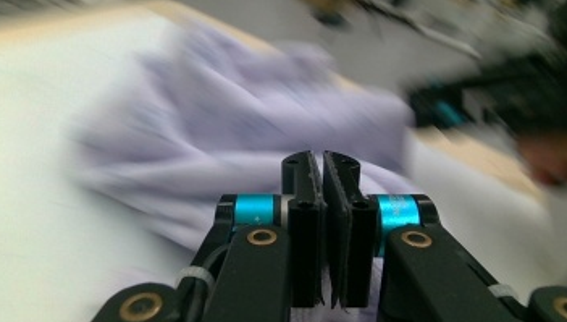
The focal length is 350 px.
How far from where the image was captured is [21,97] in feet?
0.85

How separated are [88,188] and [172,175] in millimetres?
61

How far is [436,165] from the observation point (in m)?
0.34

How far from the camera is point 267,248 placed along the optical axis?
0.07m

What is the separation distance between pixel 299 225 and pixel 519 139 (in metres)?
0.23

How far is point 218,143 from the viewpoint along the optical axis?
0.731 feet

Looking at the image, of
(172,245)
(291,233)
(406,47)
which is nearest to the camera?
(291,233)

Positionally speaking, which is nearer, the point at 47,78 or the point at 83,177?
the point at 83,177

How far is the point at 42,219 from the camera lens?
0.631ft

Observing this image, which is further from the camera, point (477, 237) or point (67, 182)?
point (477, 237)

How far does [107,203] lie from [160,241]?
4.2 centimetres

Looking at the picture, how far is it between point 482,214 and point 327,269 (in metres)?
0.26

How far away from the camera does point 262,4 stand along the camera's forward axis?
2.41 metres

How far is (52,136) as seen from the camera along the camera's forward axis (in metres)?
0.24

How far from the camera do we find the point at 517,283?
25.0cm

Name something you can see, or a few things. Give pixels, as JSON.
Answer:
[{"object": "cloth", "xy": [223, 123]}]

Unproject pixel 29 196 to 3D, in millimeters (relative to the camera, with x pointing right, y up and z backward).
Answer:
(-147, -21, -201)

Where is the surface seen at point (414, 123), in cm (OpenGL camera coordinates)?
(9.2, 2.6, -24.8)
